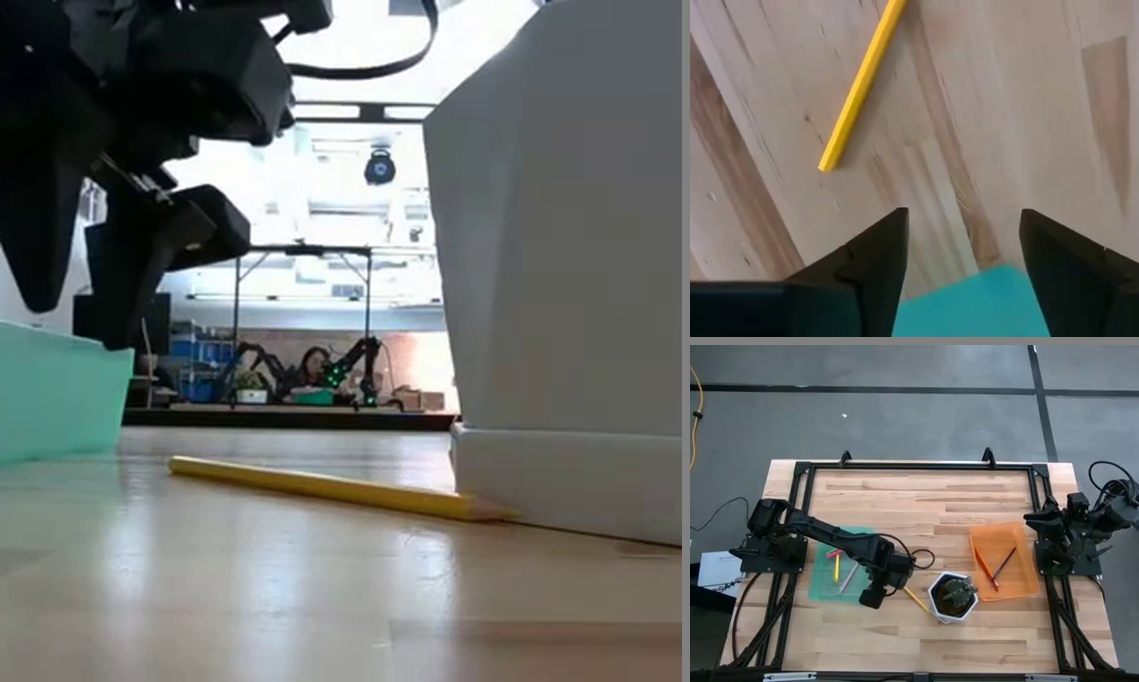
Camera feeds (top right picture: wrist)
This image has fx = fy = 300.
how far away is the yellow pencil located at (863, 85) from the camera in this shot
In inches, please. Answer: It's about 5.8 in away.
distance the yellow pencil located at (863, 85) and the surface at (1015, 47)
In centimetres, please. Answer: It comes to 8.3 cm.
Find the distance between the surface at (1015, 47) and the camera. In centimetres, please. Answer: It's about 15.9 cm away.
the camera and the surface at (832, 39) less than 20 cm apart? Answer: yes
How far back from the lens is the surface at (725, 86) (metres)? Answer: Roughly 0.145 m from the viewpoint.
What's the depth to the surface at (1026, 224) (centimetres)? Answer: 9.6 cm.
